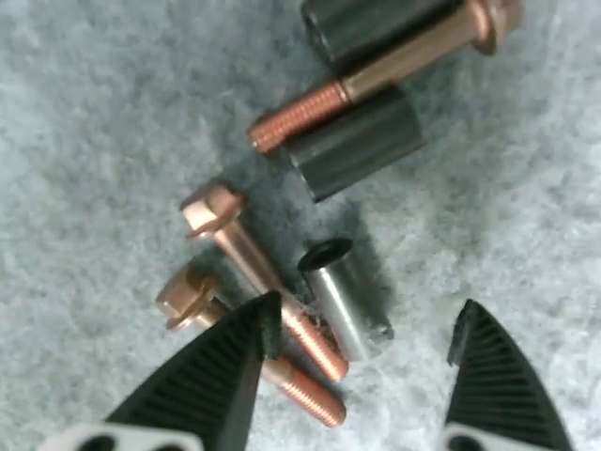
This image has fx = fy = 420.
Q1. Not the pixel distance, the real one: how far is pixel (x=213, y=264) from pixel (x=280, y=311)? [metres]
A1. 0.026 m.

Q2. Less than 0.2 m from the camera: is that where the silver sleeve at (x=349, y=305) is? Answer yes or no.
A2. Yes.

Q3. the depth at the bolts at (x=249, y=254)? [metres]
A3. 0.122 m.

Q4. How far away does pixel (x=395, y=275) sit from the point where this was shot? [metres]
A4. 0.133 m.

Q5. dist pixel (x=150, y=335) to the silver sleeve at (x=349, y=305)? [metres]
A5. 0.063 m.

